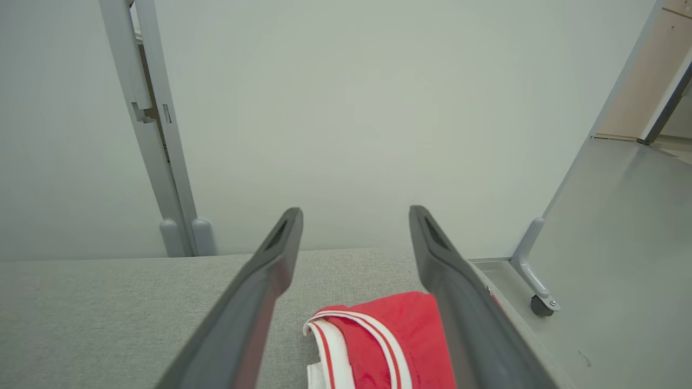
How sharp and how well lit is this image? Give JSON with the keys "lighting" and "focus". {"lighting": "bright and fairly even", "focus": "the background is mostly clear, while the gripper fingers close to the camera look soft"}
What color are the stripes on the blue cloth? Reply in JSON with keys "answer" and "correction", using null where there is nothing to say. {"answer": "white", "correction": "The cloth with stripes is red, not blue."}
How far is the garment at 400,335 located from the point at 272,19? 0.501 m.
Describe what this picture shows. Two dark gripper fingers reach over a grey surface toward a red and white piece of fabric, with pale upright panels behind it and a caster wheel on the floor to the right.
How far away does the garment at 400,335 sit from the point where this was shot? 0.225 m.
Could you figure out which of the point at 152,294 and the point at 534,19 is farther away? The point at 534,19.
